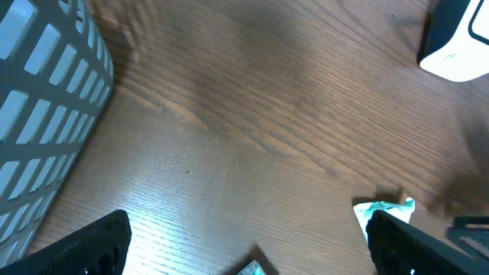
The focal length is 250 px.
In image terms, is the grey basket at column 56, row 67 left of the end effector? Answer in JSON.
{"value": true}
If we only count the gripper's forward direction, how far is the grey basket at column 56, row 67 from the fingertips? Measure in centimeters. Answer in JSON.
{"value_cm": 6.5}
